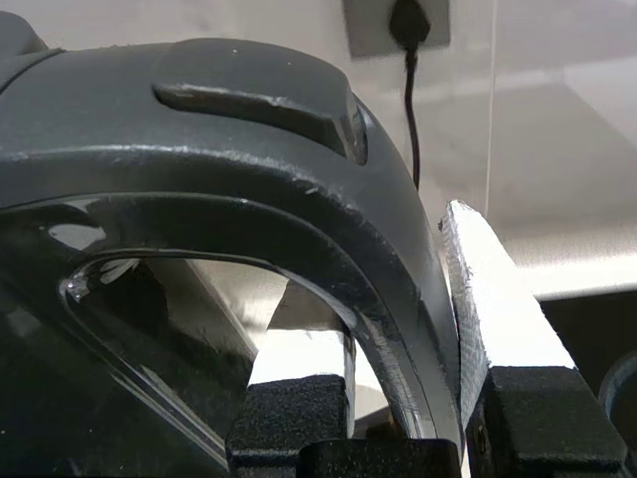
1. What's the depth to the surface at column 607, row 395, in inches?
15.2 inches
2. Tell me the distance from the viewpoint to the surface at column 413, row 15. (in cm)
35.2 centimeters
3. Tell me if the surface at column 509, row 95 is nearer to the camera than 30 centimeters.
nope
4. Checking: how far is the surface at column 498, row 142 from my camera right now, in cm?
41.8 centimeters
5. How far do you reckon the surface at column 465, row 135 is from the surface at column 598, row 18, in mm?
140 millimeters
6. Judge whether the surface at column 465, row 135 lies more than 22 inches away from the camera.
nope
